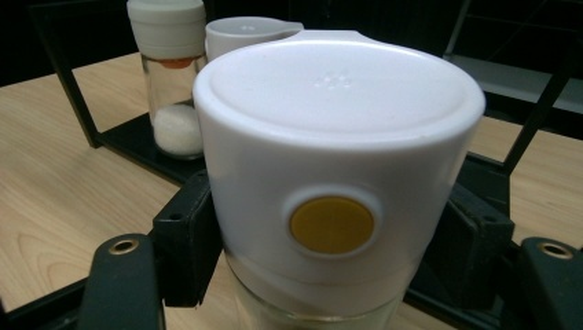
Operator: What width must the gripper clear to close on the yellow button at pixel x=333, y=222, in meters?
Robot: 0.013 meters
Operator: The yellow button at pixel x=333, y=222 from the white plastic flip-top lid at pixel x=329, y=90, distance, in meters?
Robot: 0.023 meters
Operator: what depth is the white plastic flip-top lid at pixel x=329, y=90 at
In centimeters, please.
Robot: 5.2 centimeters
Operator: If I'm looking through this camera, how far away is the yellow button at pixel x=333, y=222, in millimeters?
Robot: 46 millimeters
